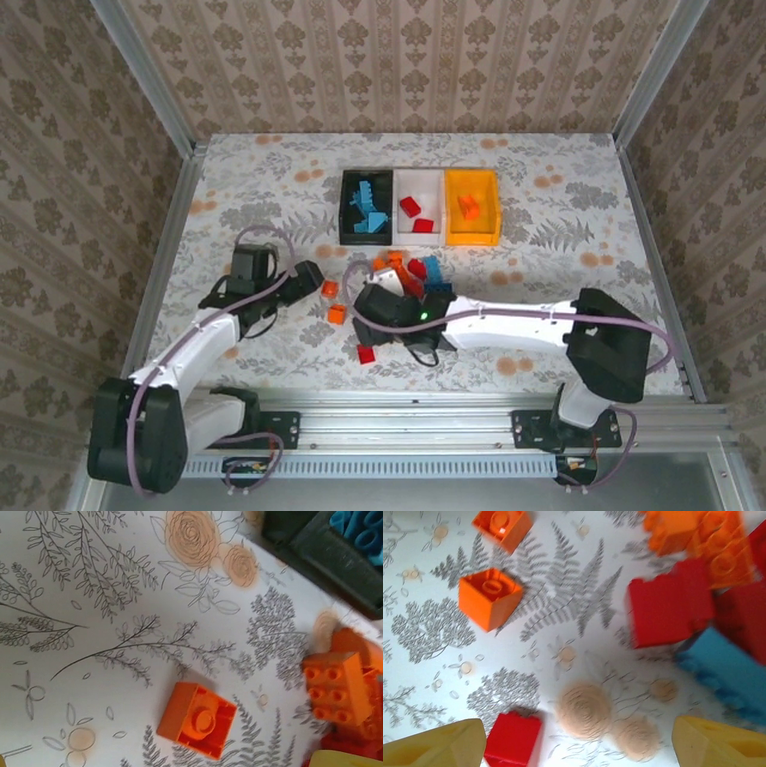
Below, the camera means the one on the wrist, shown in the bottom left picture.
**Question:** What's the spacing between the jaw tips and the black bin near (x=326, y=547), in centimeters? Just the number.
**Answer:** 16.6

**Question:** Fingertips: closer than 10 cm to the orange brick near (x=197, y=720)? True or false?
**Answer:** True.

